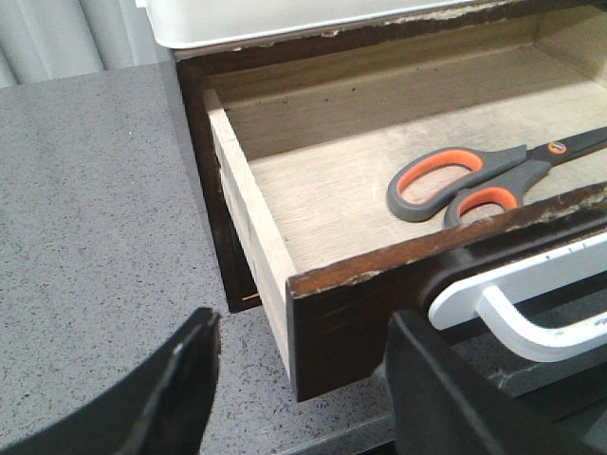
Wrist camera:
[request] In a left-right flipped copy of this image, is the white handle at (536, 343) to the left or right of the gripper?
[reply] Left.
[request] If a banner gradually covered the image from the bottom up, which of the scissors at (500, 177) or the white handle at (536, 343) would be hidden first?
[reply] The white handle.
[request] If the camera pans right, will the scissors at (500, 177) drift toward the middle of the frame?
[reply] Yes.
